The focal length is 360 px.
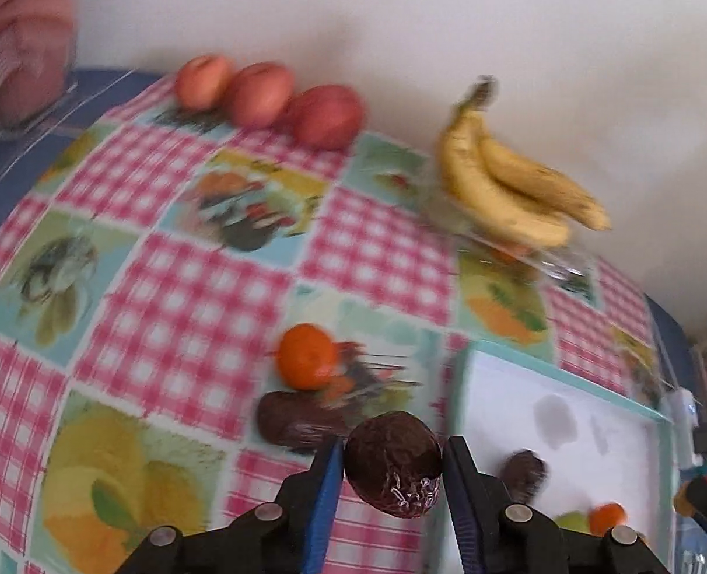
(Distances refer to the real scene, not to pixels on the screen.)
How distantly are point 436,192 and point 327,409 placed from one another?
204 millimetres

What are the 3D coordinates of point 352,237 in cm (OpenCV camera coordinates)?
(-0.2, -4.2, 30.2)

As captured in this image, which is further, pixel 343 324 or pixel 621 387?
pixel 621 387

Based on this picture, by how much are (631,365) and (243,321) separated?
0.445 metres

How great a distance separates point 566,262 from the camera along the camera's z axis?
0.301 meters

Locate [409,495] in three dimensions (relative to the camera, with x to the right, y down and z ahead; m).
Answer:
(0.018, 0.069, 0.104)

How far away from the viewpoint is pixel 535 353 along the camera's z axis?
0.292 meters

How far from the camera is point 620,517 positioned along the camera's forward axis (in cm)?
18.8

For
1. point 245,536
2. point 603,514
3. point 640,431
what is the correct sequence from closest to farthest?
1. point 245,536
2. point 603,514
3. point 640,431

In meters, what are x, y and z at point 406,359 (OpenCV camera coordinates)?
(0.038, 0.052, 0.255)

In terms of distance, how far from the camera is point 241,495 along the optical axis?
6.81 inches

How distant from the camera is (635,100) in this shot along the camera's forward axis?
0.965 ft

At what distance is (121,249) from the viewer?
23.4 centimetres

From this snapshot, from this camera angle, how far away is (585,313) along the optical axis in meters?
0.369

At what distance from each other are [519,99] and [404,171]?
0.169 metres

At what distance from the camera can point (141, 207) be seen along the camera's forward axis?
258 millimetres

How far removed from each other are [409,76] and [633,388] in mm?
456

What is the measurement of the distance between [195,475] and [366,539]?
110mm

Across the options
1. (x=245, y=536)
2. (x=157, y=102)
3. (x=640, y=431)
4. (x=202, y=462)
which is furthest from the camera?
(x=157, y=102)

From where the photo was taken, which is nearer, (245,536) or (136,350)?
(245,536)

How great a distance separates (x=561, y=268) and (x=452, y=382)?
169mm

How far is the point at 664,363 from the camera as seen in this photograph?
0.391 m

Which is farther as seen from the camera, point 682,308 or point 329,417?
point 682,308
